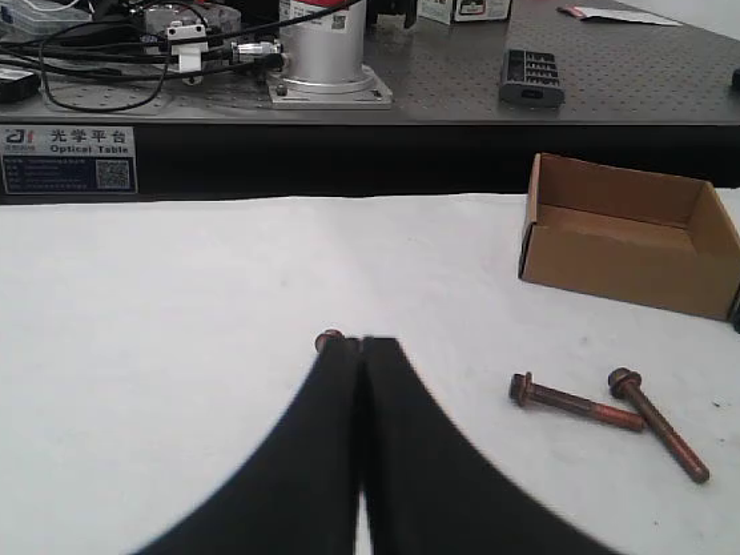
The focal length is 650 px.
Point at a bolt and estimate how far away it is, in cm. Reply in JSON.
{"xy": [623, 381], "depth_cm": 38.9}
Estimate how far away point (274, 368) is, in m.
0.432
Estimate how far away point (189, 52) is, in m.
0.714
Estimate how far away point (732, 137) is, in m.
0.728
